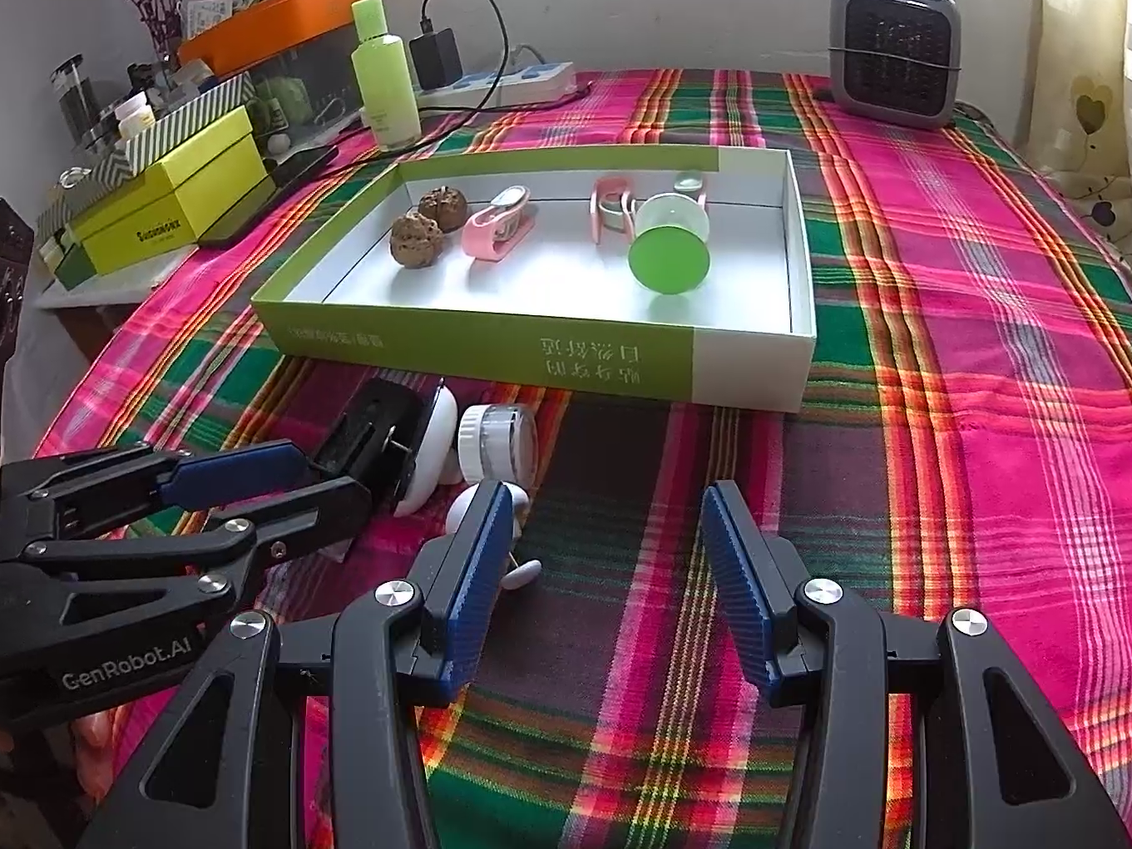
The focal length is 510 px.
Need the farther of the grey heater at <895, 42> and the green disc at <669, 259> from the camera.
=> The grey heater, I'd say.
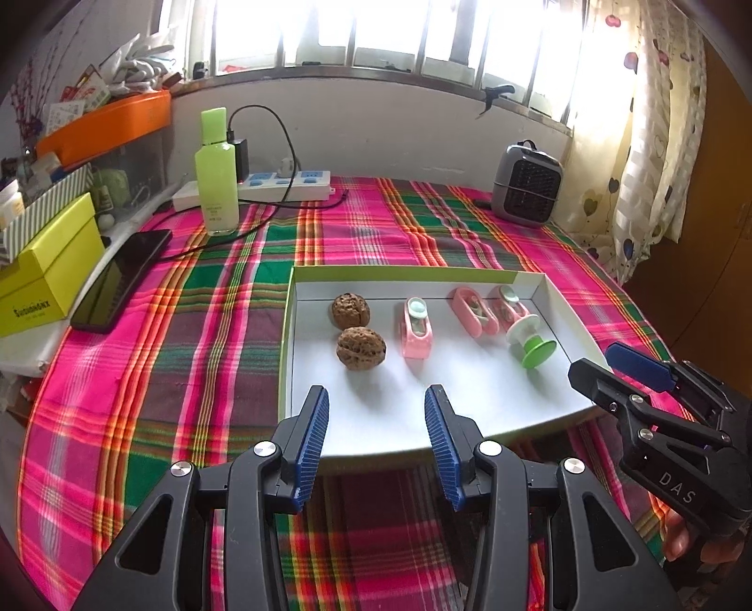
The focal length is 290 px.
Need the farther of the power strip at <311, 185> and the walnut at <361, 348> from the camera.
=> The power strip, I'd say.
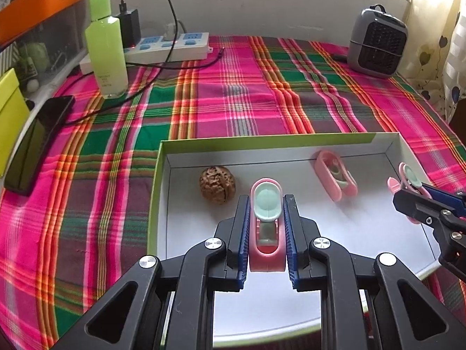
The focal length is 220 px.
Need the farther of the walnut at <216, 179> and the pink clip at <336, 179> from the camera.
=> The pink clip, I'd say.
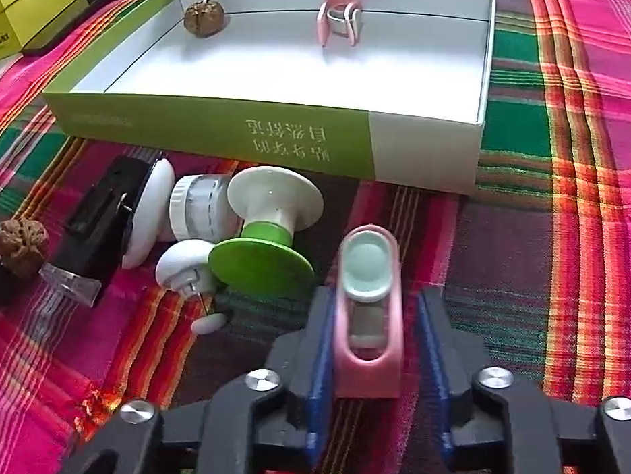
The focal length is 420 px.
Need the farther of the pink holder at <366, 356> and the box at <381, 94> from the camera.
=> The box, I'd say.
